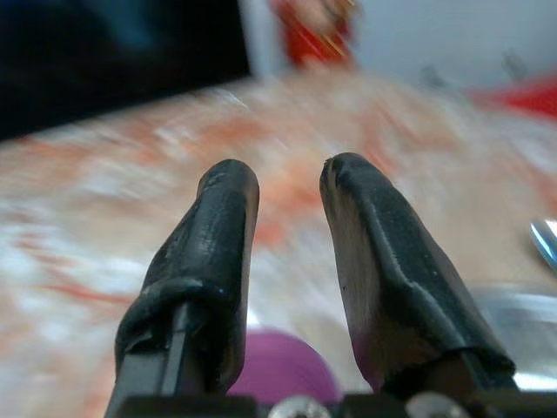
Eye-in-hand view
**Estimate the distance from the camera to the spot at pixel <113, 117>.**
77.7 cm

**Which is nearer in depth, the spot at pixel <299, 406> or the spot at pixel <290, 230>?**
the spot at pixel <299, 406>

**Distance of the spot at pixel <113, 117> relative to the spot at pixel <94, 184>?**
37.1 cm

**please estimate depth for the spot at pixel <94, 184>**
46.7 cm

**What depth would a depth sensor at the camera report for the spot at pixel <29, 394>?**
23.3 cm

**Say the depth of the spot at pixel <545, 296>.**
19.9 cm

**What's the depth of the spot at pixel <66, 393> in this frame?**
23.1 cm

**From the spot at pixel <545, 296>, how far is the spot at pixel <299, 406>?**
20.7 cm

